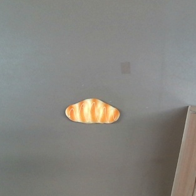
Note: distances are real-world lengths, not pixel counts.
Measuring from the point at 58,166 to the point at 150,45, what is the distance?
398 mm

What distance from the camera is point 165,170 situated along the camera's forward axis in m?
0.626

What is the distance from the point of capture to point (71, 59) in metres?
0.643

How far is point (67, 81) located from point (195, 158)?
36.6 centimetres

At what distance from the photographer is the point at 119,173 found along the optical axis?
0.634 metres

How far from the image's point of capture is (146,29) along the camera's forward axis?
0.630m

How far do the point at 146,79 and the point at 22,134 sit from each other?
35.7 cm

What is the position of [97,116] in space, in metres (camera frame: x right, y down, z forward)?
(-0.001, 0.047, 0.606)

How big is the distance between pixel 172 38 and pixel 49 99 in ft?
1.162

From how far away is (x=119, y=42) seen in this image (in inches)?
24.98

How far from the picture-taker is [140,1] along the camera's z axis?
0.630 m

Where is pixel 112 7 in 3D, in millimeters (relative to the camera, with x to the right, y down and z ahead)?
(39, -227, 635)

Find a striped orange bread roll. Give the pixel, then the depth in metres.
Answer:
[92,112], 0.603 metres

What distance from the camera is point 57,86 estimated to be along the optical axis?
0.646 meters

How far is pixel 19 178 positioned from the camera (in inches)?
25.80
